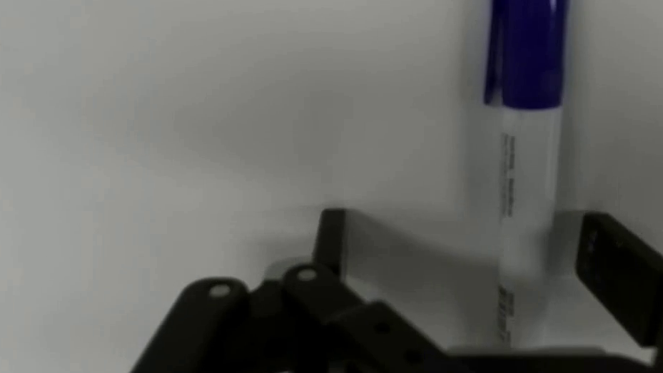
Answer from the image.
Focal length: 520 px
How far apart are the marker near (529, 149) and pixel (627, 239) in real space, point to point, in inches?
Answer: 1.4 inches
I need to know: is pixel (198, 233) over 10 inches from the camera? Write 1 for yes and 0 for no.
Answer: 0
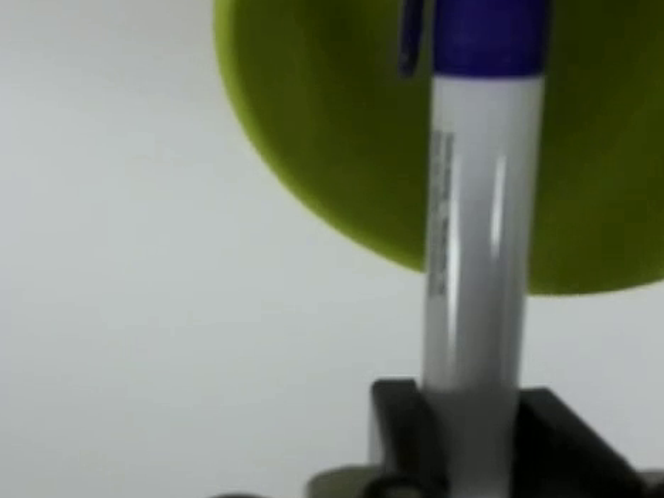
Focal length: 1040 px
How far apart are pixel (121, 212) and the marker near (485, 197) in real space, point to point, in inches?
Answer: 9.2 inches
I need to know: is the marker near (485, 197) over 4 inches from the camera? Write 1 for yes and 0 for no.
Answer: 1
